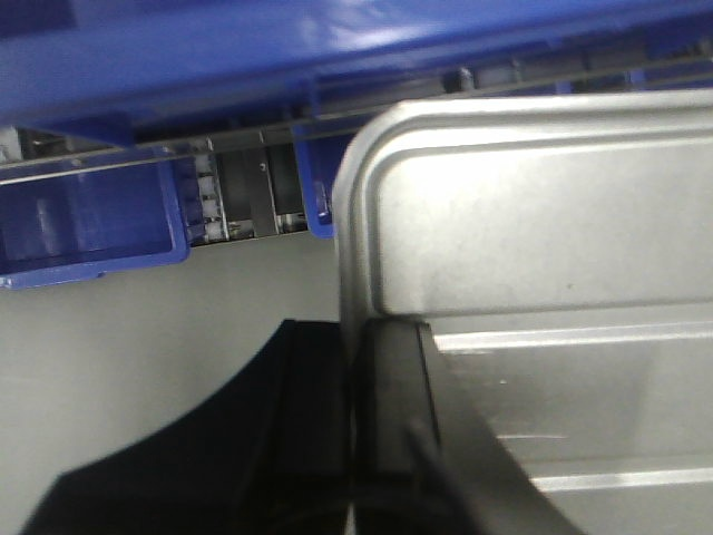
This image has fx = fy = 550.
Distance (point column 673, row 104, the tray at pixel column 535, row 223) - 1.4 inches
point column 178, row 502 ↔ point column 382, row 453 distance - 1.1 inches
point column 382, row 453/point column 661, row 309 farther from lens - point column 661, row 309
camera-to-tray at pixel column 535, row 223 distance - 5.1 inches
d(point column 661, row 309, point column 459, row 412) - 3.3 inches
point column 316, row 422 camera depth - 3.1 inches
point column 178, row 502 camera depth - 2.1 inches
